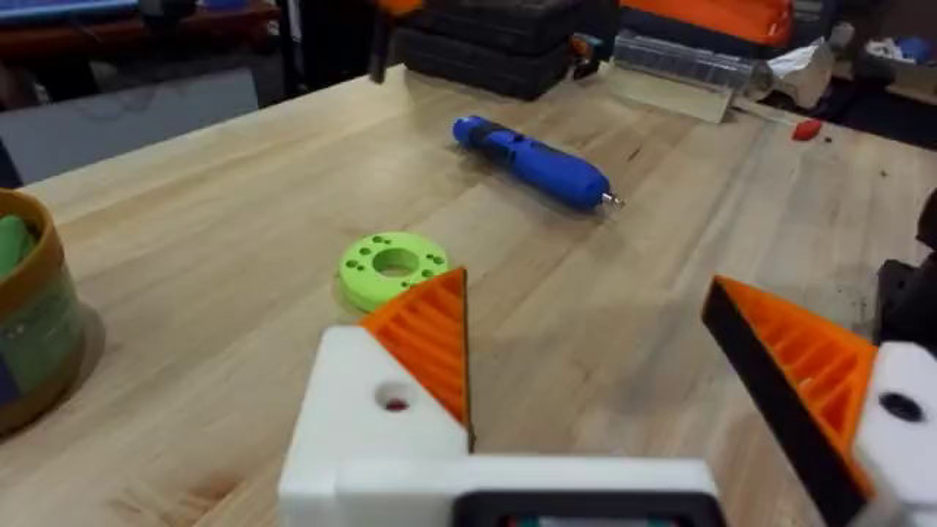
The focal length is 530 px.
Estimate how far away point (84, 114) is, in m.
1.304
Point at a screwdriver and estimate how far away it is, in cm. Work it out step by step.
Location: (530, 158)
Opposite edges: (526, 182), (547, 144)
Size in pixels = sqrt((547 - 526)**2 + (182 - 144)**2) = 43 px
Actual size ~ 4.6 cm
Depth = focal length * actual size / size in pixels = 530 * 4.6 / 43 = 56.7 cm
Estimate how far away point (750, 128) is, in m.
0.782
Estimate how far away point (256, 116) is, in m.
0.673
